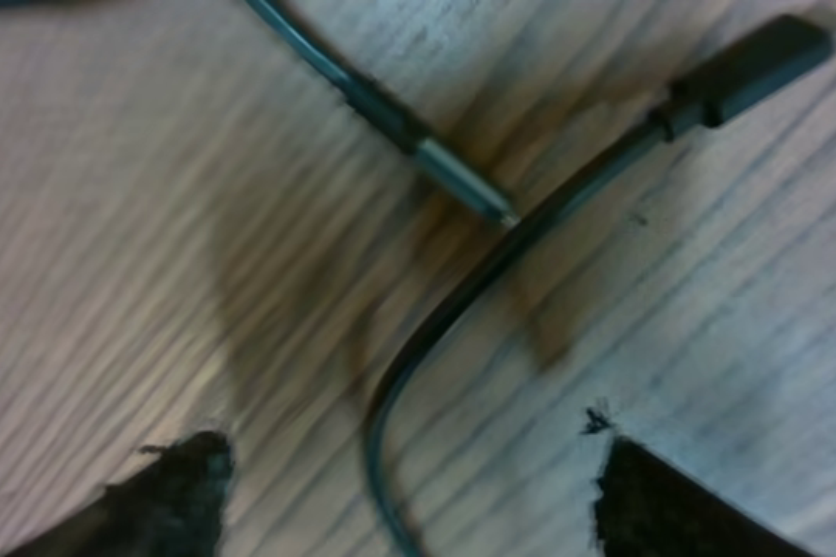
To grasp the connector near x=785, y=48, the gripper must open about 0.011 m.
